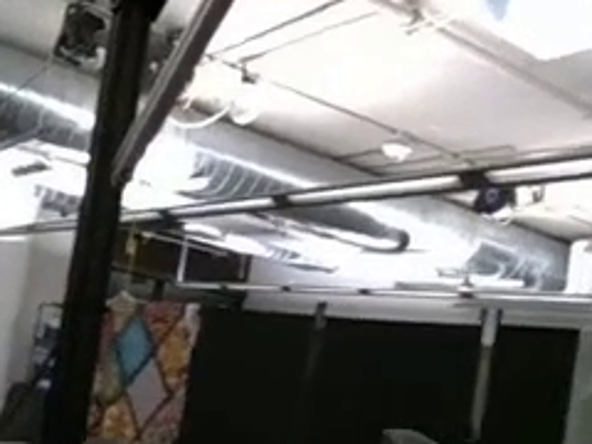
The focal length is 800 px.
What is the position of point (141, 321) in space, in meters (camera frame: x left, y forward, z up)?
(0.880, 4.454, -0.564)

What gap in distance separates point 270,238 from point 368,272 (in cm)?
69.0

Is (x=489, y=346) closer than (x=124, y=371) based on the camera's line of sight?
Yes

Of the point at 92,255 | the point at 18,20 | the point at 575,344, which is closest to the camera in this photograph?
the point at 92,255

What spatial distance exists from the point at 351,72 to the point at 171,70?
11.823 feet

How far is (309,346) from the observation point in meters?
3.460

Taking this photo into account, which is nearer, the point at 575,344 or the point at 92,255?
the point at 92,255

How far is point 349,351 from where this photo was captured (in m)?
3.235

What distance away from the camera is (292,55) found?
4.181 metres

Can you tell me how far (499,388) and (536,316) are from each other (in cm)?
27.6

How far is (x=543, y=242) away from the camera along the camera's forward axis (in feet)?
18.011

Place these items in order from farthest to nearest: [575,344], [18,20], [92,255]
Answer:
[18,20] → [575,344] → [92,255]

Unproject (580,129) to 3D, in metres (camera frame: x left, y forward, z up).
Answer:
(-1.443, 4.485, 0.460)

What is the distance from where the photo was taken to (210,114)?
15.957ft

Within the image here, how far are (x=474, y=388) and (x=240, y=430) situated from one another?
3.975 feet

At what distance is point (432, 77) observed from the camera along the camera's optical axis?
13.680 feet

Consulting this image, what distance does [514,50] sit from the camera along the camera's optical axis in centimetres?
381.8

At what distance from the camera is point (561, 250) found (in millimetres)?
5489

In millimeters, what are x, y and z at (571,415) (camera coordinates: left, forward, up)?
(-763, 2336, -549)

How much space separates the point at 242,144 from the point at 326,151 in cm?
63.9

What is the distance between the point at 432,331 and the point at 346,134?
235.5 cm

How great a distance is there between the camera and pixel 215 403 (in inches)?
143.49

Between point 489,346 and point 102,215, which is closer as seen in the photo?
point 102,215
